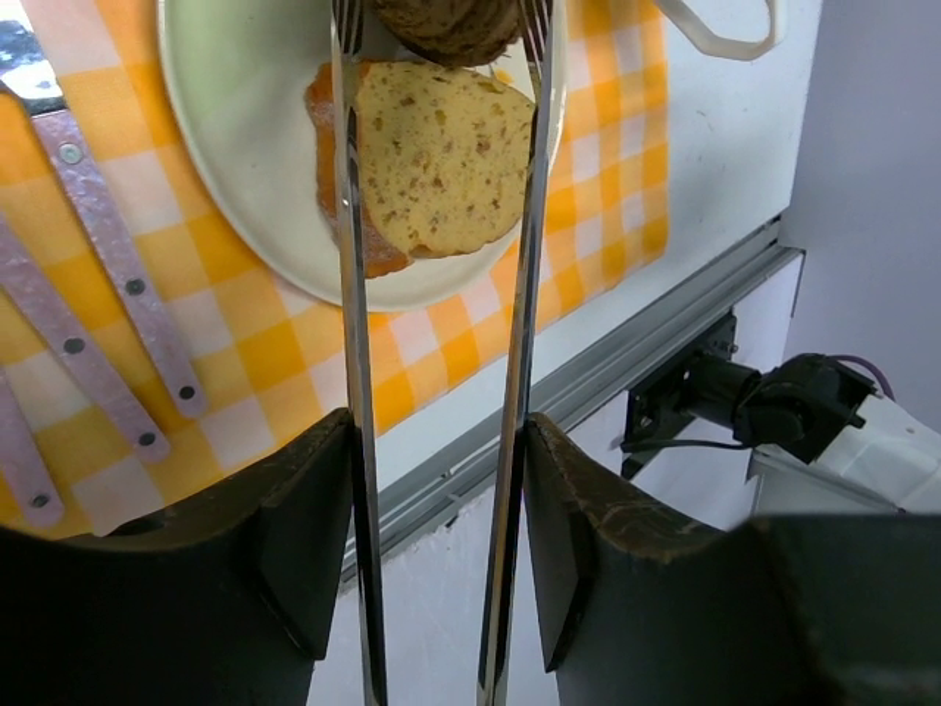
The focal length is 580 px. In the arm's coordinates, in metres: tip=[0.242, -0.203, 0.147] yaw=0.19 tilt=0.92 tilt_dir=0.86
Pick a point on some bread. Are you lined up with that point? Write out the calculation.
Bread: pixel (443, 131)
Spot straight below the gripper: (227, 322)
Error right in the picture ≈ 0.089 m
Error up in the picture ≈ 0.071 m
Picture right, in the arm's axes = (cos(yaw), sin(yaw)) = (cos(0.19), sin(0.19)) = (0.982, 0.189)
Picture up, in the arm's axes = (-sin(yaw), cos(yaw)) = (-0.189, 0.982)
Move = error right · picture right + error up · picture up = 0.089 · (0.982, 0.189) + 0.071 · (-0.189, 0.982) = (0.074, 0.087) m
Goal = tip + move = (0.242, -0.203) + (0.074, 0.087) = (0.316, -0.116) m
Distance to move = √(0.074² + 0.087²) = 0.114 m
Lined up (within 0.02 m)? 0.114 ≥ 0.02, so no
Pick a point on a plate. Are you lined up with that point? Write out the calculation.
Plate: pixel (240, 59)
Spot straight below the gripper: (227, 322)
Error right in the picture ≈ 0.015 m
Error up in the picture ≈ 0.096 m
Picture right, in the arm's axes = (cos(yaw), sin(yaw)) = (cos(0.19), sin(0.19)) = (0.982, 0.189)
Picture up, in the arm's axes = (-sin(yaw), cos(yaw)) = (-0.189, 0.982)
Move = error right · picture right + error up · picture up = 0.015 · (0.982, 0.189) + 0.096 · (-0.189, 0.982) = (-0.003, 0.097) m
Goal = tip + move = (0.242, -0.203) + (-0.003, 0.097) = (0.239, -0.106) m
Distance to move = √((-0.003)² + 0.097²) = 0.097 m
Lined up (within 0.02 m)? 0.097 ≥ 0.02, so no
